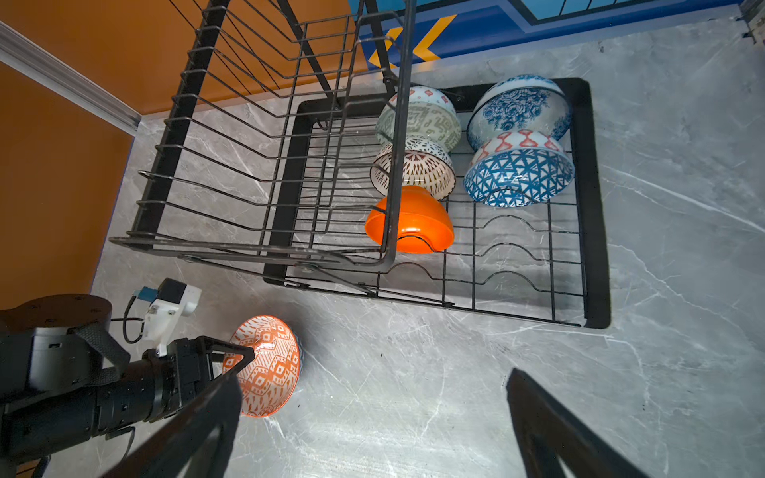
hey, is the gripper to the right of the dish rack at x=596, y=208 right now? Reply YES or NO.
NO

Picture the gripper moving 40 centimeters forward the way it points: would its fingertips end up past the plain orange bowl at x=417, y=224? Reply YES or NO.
YES

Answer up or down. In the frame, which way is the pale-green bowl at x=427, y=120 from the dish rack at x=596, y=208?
up

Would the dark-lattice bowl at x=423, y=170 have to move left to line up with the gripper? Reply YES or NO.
YES

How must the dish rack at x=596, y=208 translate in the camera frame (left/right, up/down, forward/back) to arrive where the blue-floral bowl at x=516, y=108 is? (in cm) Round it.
7 to the left / 12 up / 3 forward

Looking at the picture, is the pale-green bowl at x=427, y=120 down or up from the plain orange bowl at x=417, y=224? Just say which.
up

